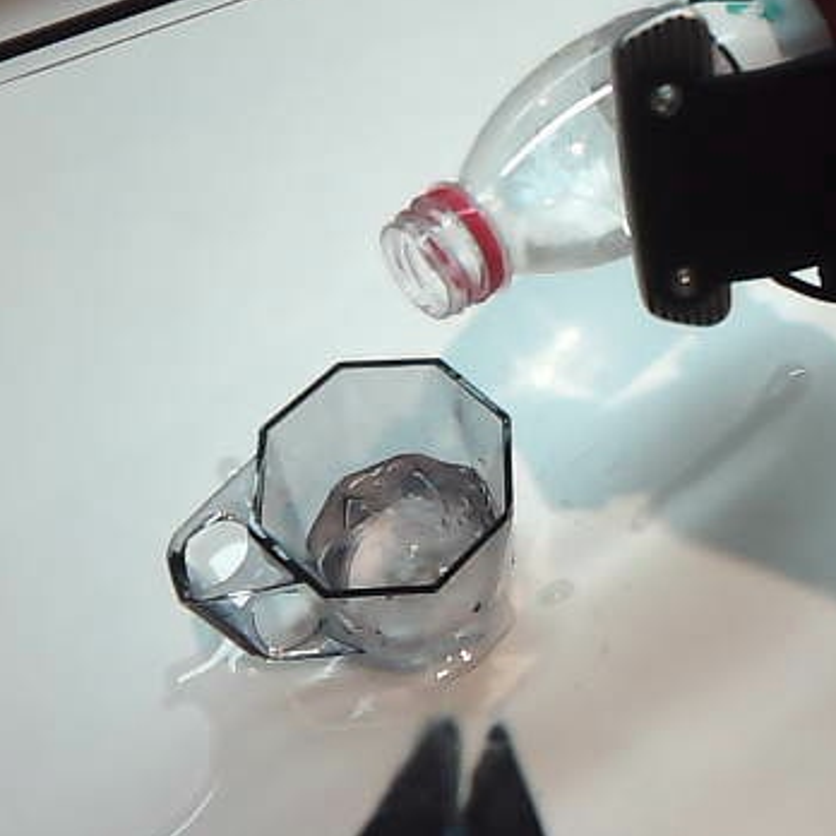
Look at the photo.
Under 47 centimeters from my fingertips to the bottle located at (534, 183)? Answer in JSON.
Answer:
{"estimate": true}
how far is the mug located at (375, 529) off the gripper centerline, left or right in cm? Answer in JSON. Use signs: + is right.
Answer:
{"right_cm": -6.9}
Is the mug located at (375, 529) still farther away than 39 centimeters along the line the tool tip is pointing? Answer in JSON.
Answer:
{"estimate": false}
